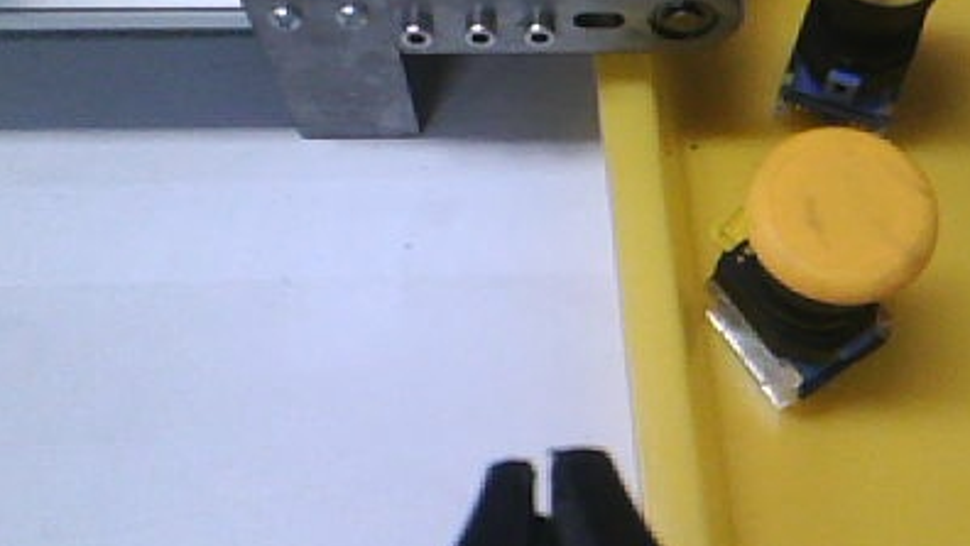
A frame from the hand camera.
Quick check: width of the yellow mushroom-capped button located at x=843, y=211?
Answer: About 3.7 centimeters.
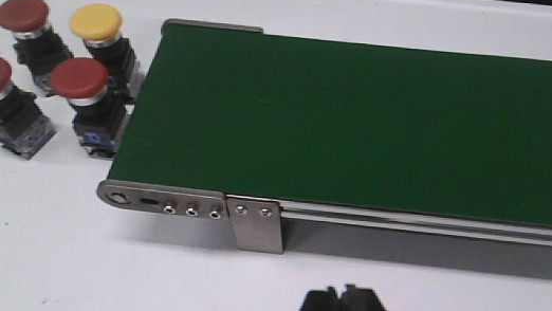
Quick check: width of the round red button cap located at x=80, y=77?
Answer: About 3.7 centimeters.
